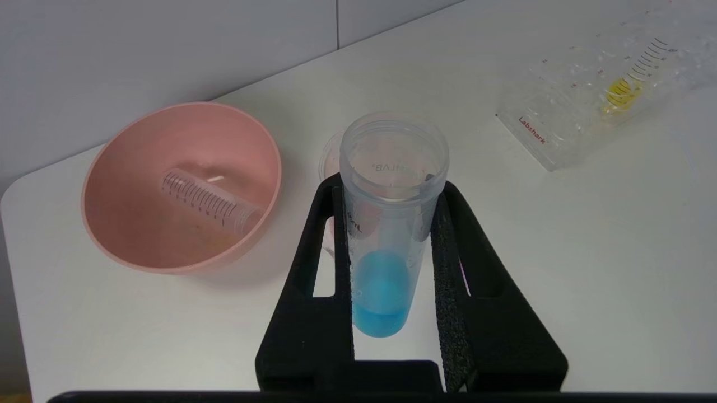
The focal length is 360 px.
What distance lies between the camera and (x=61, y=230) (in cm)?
34.1

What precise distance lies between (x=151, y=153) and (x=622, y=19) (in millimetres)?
606

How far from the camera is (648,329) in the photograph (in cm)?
30.9

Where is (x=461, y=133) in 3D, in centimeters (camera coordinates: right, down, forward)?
(11.7, -7.2, 39.9)

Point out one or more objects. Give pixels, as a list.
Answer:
- empty clear tube (208, 198)

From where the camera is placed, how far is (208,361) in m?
0.295

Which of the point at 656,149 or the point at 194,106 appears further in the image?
the point at 656,149

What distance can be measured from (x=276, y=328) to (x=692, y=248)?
0.433 m

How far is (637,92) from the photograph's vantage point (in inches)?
16.06

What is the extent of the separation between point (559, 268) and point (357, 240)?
0.945ft

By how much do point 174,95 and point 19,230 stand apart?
193 millimetres

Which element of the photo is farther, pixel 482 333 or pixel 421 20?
pixel 421 20

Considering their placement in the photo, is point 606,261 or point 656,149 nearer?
point 606,261

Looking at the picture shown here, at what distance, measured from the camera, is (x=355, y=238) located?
0.120 m

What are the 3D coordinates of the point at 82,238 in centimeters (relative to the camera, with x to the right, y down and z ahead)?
(-25.7, 3.7, 33.8)

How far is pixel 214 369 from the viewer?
0.958 ft

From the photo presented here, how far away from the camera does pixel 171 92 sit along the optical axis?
37.7 cm

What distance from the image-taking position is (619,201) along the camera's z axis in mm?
364
